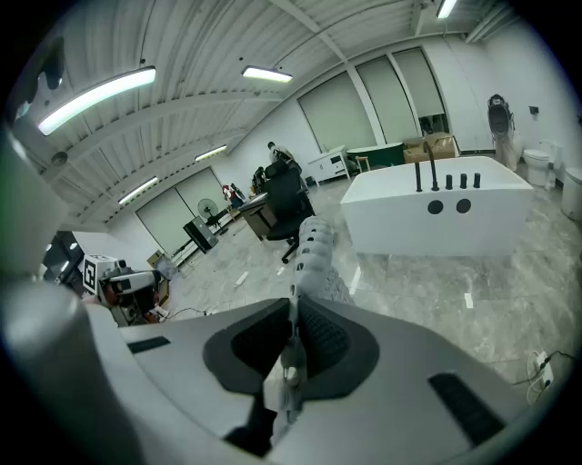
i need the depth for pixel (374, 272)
Estimated at 103.0 cm.

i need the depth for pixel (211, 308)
Estimated at 157.5 cm.

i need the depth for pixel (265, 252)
Estimated at 210.2 cm.

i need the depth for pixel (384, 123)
Estimated at 235.9 cm.

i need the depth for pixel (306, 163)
Estimated at 391.6 cm.

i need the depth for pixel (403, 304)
Estimated at 70.9 cm.

